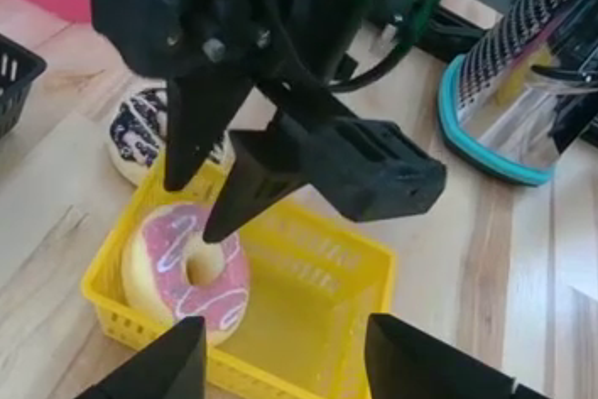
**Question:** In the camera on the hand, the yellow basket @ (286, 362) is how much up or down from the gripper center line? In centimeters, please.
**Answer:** Shift 12.5cm down to line up.

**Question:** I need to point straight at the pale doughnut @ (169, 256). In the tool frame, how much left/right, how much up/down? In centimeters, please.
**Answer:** It's 4.9cm left and 4.6cm down.

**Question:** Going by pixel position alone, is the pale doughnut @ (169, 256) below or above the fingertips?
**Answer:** The pale doughnut @ (169, 256) appears above the fingertips in the picture.

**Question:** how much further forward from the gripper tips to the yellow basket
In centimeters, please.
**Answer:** 19.1cm.

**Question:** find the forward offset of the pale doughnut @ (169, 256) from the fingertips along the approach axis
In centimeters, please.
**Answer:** Looks like 16.4cm.

